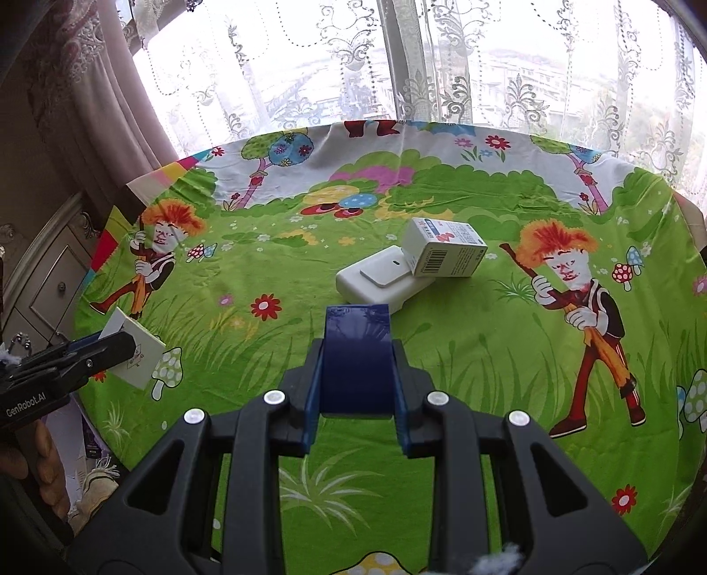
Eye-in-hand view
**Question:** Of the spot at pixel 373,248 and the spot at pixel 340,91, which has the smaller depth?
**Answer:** The spot at pixel 373,248 and the spot at pixel 340,91 differ in depth, and the closer of them is the spot at pixel 373,248.

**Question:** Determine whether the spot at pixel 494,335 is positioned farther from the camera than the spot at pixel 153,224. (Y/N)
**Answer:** N.

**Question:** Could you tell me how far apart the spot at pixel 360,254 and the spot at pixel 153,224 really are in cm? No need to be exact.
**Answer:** A straight line from the spot at pixel 360,254 to the spot at pixel 153,224 would be 38 cm long.

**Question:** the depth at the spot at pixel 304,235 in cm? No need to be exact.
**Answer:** The range from the camera to the spot at pixel 304,235 is 35 cm.

